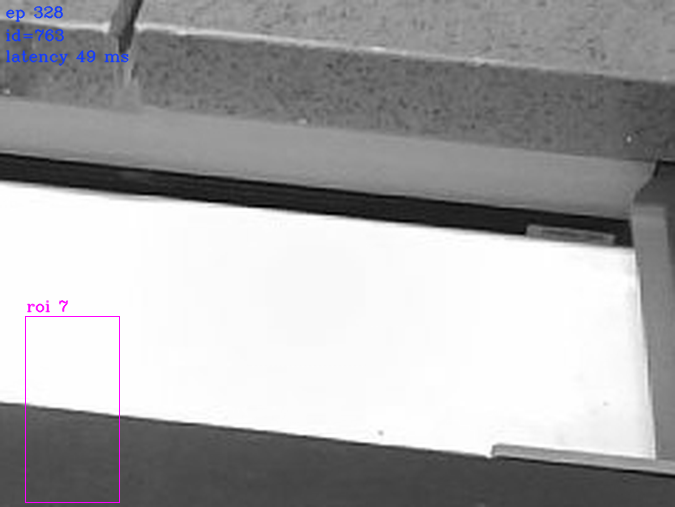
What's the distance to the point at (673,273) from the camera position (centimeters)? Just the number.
51.6
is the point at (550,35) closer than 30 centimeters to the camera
no
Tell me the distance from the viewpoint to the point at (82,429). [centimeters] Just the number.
35.8
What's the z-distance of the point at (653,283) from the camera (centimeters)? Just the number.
47.2
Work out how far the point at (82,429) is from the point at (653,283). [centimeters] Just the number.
23.2
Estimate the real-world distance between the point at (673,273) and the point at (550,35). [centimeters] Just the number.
11.7
